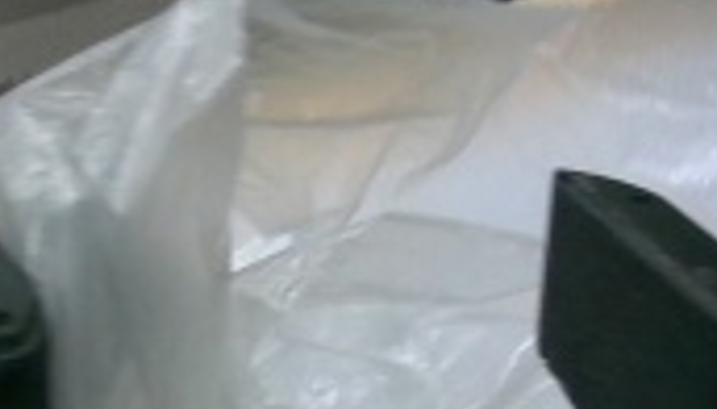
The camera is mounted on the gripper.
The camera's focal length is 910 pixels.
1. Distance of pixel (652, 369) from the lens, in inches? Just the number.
3.4
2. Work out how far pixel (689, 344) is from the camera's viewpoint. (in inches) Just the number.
3.2
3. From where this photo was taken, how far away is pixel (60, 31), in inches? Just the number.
66.7
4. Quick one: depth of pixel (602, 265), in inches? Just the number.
3.7
